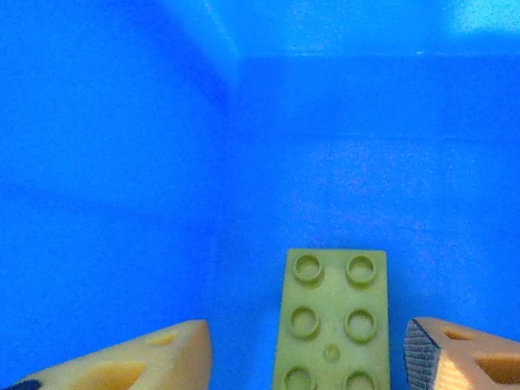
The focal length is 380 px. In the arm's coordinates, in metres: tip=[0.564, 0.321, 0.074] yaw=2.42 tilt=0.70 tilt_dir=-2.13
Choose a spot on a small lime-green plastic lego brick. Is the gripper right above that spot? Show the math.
Small lime-green plastic lego brick: pixel (331, 380)
Where the gripper would land: (314, 333)
Gap right in the image ≈ 0.005 m
Gap up in the image ≈ -0.012 m
Image right, in the arm's axes = (cos(yaw), sin(yaw)) = (cos(2.42), sin(2.42)) = (-0.751, 0.661)
Image up, in the arm's axes = (-sin(yaw), cos(yaw)) = (-0.661, -0.751)
Move = gap right × image right + gap up × image up = 0.005 × (-0.751, 0.661) + (-0.012) × (-0.661, -0.751) = (0.004, 0.012) m
New position = tip + move = (0.564, 0.321) + (0.004, 0.012) = (0.568, 0.333) m
Distance to move = √(0.004² + 0.012²) = 0.013 m
Lined up (within 0.02 m)? 0.013 < 0.02, so yes
